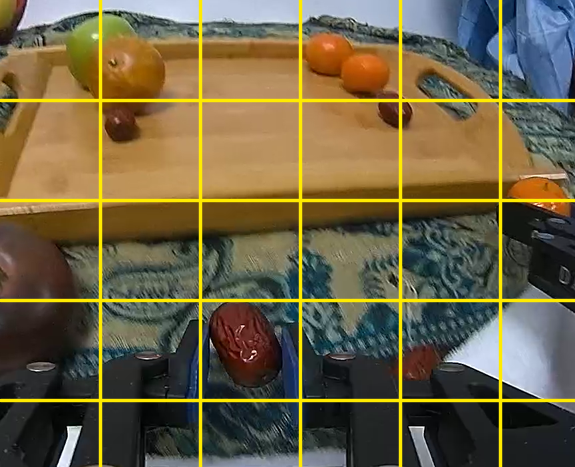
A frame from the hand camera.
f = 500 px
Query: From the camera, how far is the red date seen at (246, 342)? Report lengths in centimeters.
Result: 14.1 centimeters.
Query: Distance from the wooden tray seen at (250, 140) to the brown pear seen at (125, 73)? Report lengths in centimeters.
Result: 9.2 centimeters.
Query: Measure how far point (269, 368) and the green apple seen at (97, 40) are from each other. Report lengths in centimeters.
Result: 29.2 centimeters.
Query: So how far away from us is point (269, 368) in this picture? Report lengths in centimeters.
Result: 13.8 centimeters.
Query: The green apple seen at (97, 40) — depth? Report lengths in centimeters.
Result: 32.6 centimeters.
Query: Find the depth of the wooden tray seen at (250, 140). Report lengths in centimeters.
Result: 31.2 centimeters.
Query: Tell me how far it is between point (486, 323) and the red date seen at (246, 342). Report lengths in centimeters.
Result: 14.5 centimeters.
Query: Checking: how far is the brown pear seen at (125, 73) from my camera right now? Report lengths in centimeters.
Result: 29.5 centimeters.
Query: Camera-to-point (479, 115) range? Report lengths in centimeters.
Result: 34.8 centimeters.
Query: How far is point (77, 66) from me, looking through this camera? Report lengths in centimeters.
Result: 33.3 centimeters.
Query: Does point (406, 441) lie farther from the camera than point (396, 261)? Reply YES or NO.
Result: NO.
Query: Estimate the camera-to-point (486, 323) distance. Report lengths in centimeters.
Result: 23.3 centimeters.
